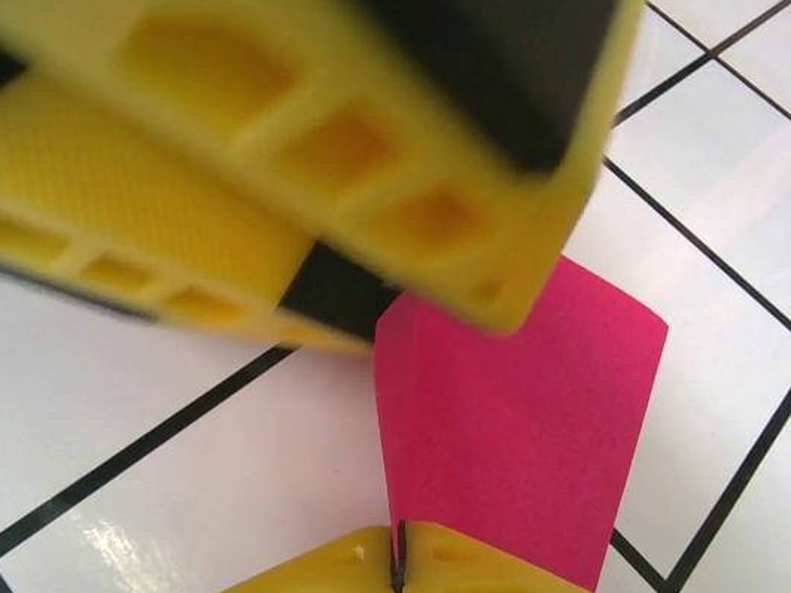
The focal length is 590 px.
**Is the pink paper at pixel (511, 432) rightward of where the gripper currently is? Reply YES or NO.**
YES.

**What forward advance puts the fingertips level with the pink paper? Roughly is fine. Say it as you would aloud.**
Five centimetres.

